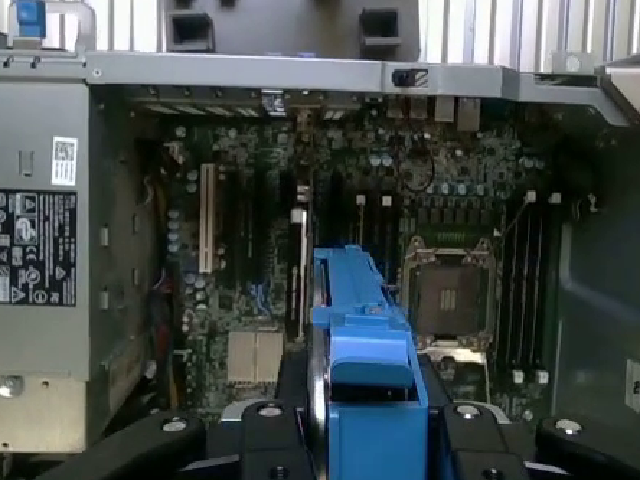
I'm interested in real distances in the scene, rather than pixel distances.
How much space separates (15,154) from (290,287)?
0.632ft

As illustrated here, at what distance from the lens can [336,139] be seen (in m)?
0.447

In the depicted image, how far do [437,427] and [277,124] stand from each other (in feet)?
1.151

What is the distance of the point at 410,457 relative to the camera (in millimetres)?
123

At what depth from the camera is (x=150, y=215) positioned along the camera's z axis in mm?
430

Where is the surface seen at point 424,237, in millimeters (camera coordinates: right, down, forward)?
(84, -3, 461)

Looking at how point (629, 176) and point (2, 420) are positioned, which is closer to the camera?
point (2, 420)

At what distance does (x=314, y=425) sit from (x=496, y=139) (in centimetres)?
37.6

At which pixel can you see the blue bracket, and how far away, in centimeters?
(363,350), 12.8 centimeters

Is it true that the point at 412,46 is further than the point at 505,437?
Yes

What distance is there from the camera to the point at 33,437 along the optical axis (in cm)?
32.4

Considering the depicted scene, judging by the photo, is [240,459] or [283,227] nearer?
[240,459]

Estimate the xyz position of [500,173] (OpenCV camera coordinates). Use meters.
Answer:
(0.146, -0.054, 0.457)

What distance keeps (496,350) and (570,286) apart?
0.260 ft

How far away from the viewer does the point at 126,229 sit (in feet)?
1.230

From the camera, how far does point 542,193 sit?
45.8 cm

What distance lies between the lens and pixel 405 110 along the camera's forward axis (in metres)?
0.436

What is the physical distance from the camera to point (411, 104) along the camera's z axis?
0.429m
